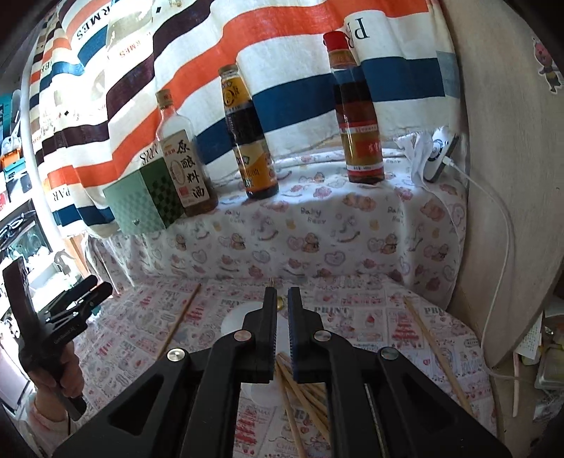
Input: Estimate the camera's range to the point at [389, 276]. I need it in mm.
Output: 344 mm
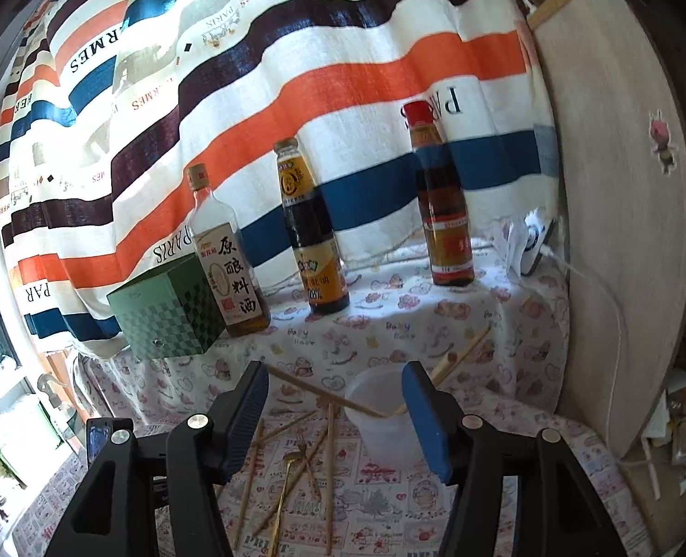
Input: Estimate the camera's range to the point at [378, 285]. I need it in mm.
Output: 438 mm
